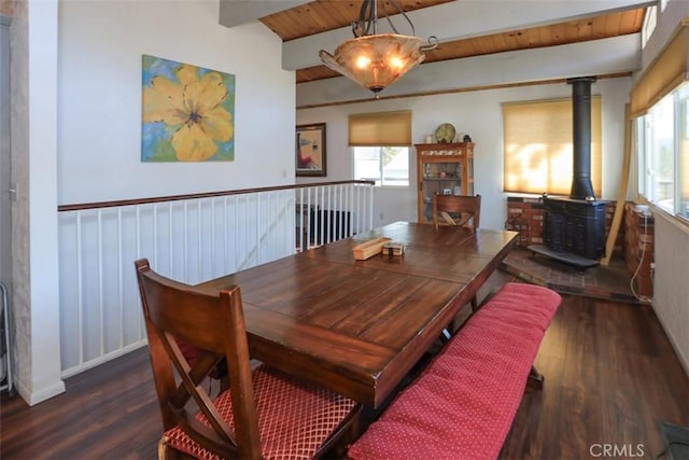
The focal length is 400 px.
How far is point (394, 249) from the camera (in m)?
2.20
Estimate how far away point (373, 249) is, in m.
2.16
